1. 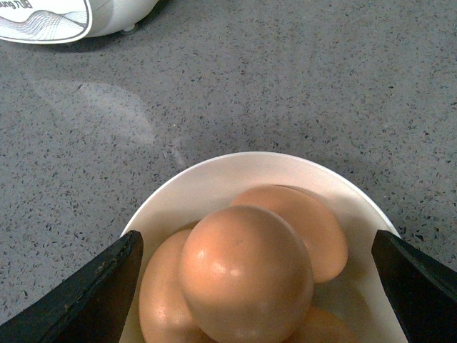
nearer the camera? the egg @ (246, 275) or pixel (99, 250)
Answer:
the egg @ (246, 275)
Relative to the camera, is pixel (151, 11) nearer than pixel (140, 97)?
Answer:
no
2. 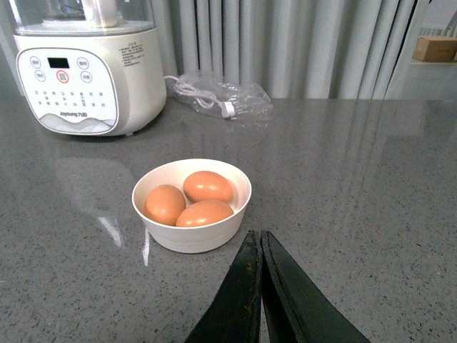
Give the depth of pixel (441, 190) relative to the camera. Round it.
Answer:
0.36 m
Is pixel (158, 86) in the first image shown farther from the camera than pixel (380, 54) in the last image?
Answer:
no
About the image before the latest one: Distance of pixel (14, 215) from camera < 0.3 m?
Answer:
yes
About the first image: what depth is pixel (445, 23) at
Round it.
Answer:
0.21 m
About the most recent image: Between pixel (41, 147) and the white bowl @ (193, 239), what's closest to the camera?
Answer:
the white bowl @ (193, 239)
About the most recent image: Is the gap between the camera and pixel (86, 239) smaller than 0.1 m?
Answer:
no
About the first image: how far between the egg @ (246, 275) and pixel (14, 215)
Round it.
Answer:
0.19 m
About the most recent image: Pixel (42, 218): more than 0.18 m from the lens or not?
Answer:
yes
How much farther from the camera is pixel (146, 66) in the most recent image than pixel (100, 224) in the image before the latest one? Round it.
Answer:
0.29 m
